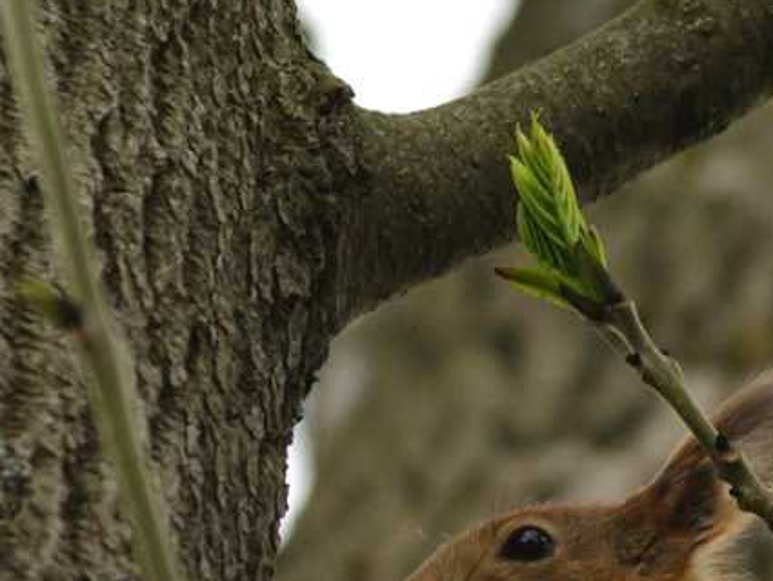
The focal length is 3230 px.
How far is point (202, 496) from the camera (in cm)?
61.2
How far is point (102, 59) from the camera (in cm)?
63.4
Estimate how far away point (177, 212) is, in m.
0.629
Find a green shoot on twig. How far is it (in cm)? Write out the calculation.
Pixel: (555, 232)
Opposite edges: (522, 128), (584, 317)
Size in pixels = sqrt((584 - 522)^2 + (317 - 128)^2) = 199 px
Actual size: about 3.8 cm
Depth = focal length * actual size / size in pixels = 3230 * 3.8 / 199 = 61.7 cm
